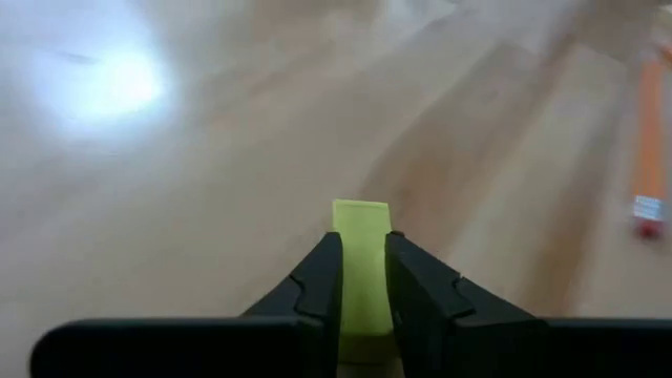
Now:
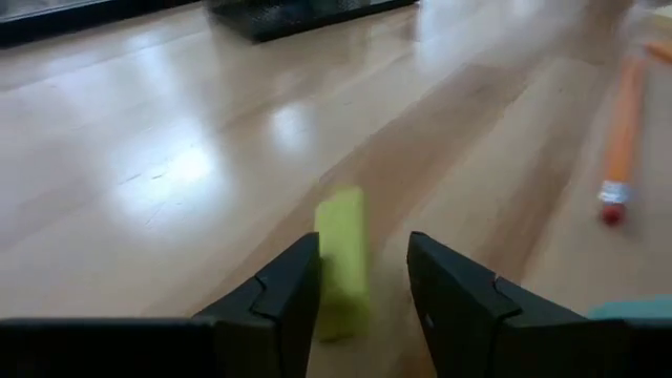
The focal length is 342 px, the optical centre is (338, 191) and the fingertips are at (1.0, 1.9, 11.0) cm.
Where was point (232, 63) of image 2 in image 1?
[222, 9]
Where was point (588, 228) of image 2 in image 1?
[625, 244]
